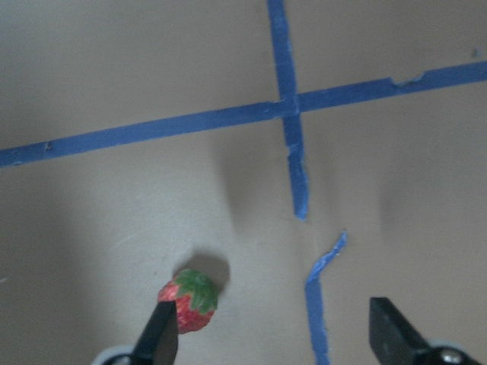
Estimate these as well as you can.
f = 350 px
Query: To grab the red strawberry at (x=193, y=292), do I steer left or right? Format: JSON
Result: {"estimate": "left"}
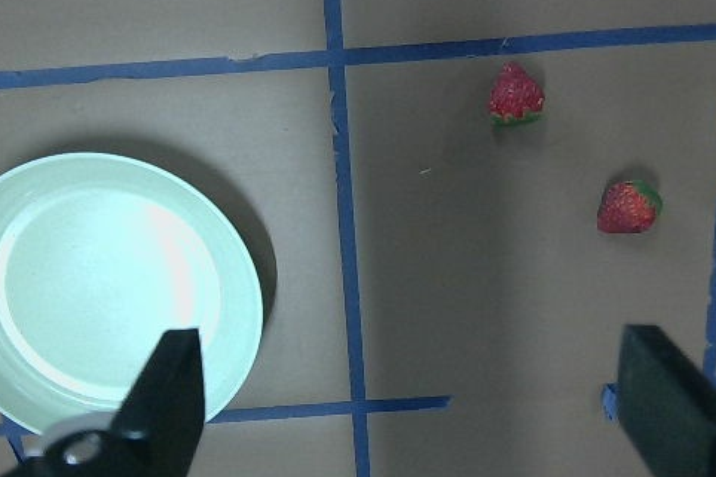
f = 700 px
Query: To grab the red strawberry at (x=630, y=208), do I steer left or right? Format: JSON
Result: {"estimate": "right"}
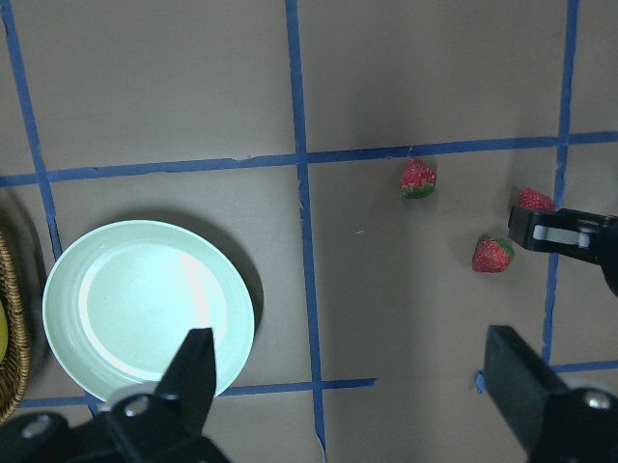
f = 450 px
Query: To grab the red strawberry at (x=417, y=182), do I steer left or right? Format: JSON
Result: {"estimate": "right"}
